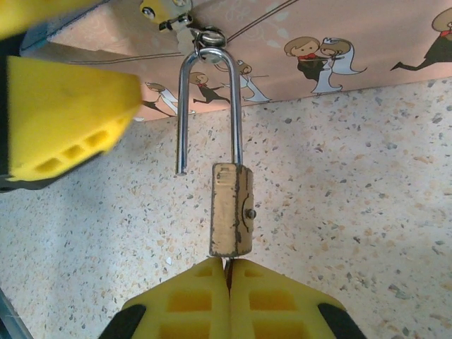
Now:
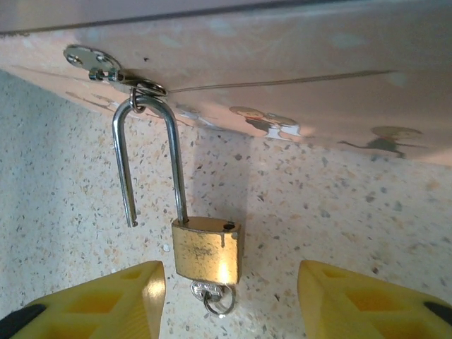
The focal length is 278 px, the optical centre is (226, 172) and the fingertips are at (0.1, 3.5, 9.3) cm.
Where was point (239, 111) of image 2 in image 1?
[293, 48]
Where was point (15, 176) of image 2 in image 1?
[63, 197]
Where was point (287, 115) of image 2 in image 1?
[343, 35]
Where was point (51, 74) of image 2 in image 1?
[115, 57]
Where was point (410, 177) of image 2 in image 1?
out of view
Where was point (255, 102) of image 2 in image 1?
[313, 22]
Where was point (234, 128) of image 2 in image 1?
[282, 89]
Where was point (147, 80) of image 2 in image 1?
[210, 26]
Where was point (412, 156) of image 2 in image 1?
out of view
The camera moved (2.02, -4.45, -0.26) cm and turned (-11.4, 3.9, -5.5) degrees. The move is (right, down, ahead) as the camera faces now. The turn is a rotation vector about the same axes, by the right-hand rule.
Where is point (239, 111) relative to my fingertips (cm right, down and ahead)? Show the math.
Same point in image 1: (293, 48)
Lens distortion: small
With the camera's turn undone = (293, 48) rotated by (11.4, -3.9, 5.5) degrees = (295, -16)
Parallax in y = -16 − 111 = -127 px
Pixels from centre = -16 − 172 = -188 px
Depth = (focal length × move down − pixels from centre × move ahead) / parallax = (278 × (-4.45) − (-188) × (-0.26)) / (-127) = (-1237.1 − 48.88) / (-127) = -1285.98 / (-127) = 10.1 cm
Right of the camera = (x − centre x) × depth / focal length = (239 − 226) × 10.1 / 278 = 0.5 cm
Down from the camera = (y − centre y) × depth / focal length = (111 − 172) × 10.1 / 278 = -2.2 cm
Offset = (right, down, depth) − fingertips = (0.5, -2.2, 10.1) − (0.1, 3.5, 9.3) = (0.4, -5.7, 0.8) cm
Between the fingers? no
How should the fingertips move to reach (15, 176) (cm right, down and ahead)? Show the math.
Same point in image 1: (63, 197)
Lens distortion: small
With the camera's turn undone = (63, 197) rotated by (11.4, -3.9, 5.5) degrees = (36, 124)
Parallax in y = 124 − 176 = -52 px
Pixels from centre = 124 − 172 = -48 px
Depth = (focal length × move down − pixels from centre × move ahead) / parallax = (278 × (-4.45) − (-48) × (-0.26)) / (-52) = (-1237.1 − 12.48) / (-52) = -1249.58 / (-52) = 24.0 cm
Right of the camera ≈ -18.5 cm
Down from the camera ≈ 0.4 cm
Offset = (right, down, depth) − fingertips = (-18.5, 0.4, 24.0) − (0.1, 3.5, 9.3) = (-18.6, -3.1, 14.7) cm
Between the fingers? no
